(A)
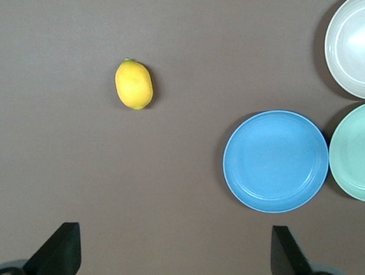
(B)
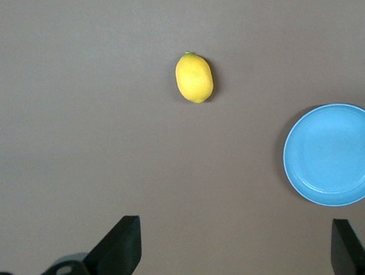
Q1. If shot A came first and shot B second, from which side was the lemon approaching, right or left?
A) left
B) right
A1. A

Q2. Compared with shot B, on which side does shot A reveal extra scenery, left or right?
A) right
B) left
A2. A

